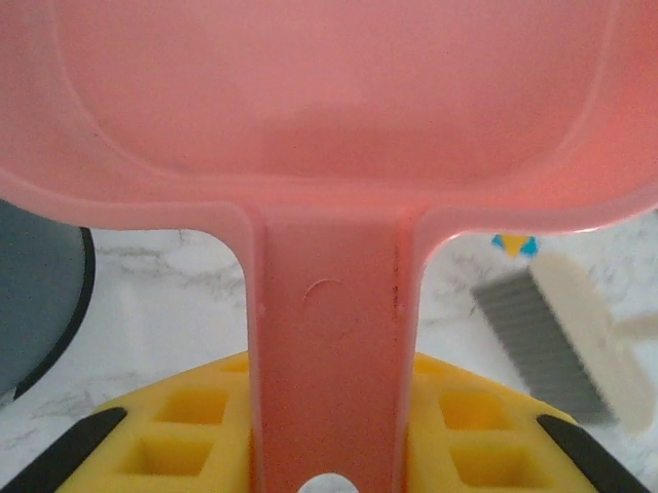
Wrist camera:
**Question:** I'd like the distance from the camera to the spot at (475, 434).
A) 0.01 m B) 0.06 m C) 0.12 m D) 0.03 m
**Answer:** B

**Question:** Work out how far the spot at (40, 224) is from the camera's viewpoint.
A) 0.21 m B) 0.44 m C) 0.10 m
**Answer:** A

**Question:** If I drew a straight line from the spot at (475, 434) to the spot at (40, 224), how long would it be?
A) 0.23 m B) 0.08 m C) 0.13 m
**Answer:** A

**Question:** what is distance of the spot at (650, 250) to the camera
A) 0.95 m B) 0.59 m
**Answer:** B

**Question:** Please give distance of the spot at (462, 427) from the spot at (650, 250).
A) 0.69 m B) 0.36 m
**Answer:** A

